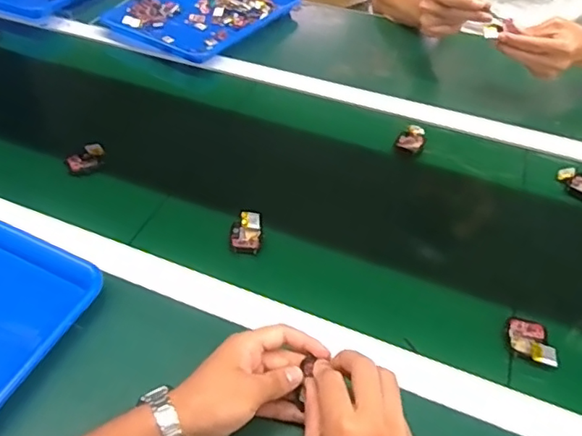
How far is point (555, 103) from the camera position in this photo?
39.33 inches

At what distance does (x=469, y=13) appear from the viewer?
32.52 inches

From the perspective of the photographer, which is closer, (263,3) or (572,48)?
(572,48)

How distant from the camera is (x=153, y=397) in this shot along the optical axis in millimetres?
440

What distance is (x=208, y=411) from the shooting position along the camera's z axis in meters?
0.422

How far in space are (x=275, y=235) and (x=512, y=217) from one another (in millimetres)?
746

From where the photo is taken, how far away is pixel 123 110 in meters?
1.999

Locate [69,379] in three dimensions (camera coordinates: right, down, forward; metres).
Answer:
(-0.206, 0.148, 0.509)

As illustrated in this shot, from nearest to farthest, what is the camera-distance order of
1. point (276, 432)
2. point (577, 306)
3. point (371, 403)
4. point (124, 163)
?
point (371, 403), point (276, 432), point (577, 306), point (124, 163)

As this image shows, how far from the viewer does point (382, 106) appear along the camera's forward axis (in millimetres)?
897

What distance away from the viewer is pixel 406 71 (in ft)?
3.111

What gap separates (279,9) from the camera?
102.0 cm

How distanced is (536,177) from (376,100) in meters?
0.267

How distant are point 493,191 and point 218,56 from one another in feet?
2.179

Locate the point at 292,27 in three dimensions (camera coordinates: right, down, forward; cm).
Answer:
(0.1, -35.8, 102.8)

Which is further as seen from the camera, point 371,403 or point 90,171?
point 90,171

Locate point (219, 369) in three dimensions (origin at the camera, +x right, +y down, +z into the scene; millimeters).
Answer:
(-58, 118, 443)

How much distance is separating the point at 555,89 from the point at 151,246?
788 mm

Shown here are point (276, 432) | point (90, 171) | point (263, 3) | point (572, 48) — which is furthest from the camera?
point (263, 3)

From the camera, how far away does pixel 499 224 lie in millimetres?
1229

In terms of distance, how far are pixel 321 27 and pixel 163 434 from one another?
0.802m

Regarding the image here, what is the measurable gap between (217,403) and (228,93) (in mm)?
588

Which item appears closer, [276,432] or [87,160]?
[276,432]
